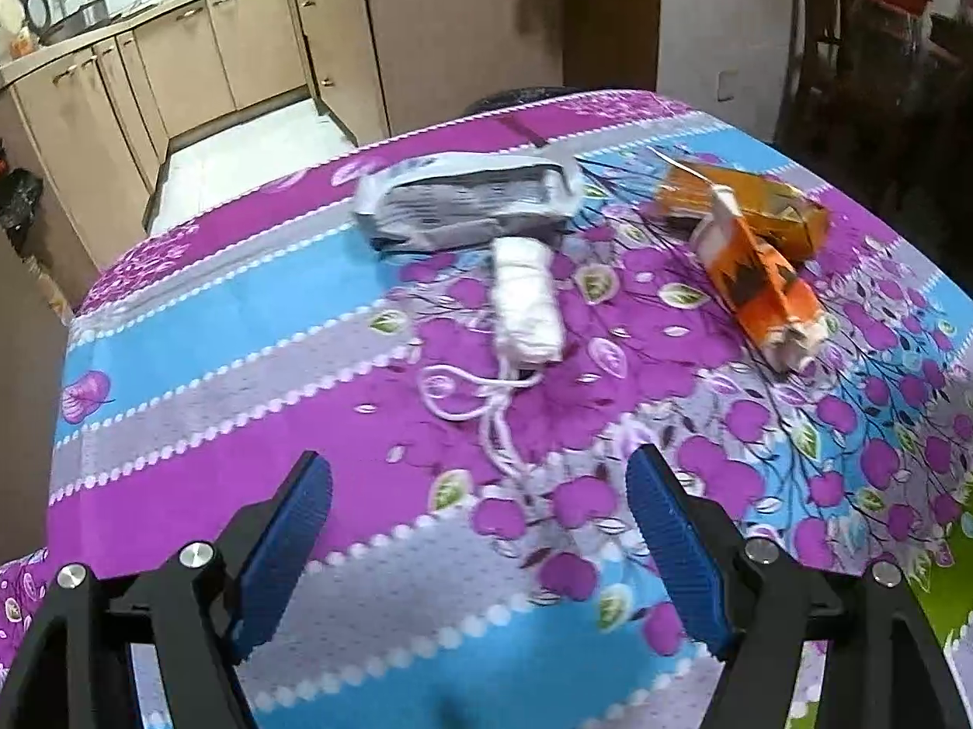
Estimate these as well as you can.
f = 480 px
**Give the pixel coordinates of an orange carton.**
column 761, row 281

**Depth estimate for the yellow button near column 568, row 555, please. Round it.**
I don't see any yellow button in this image.

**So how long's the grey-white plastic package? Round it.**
12 centimetres.

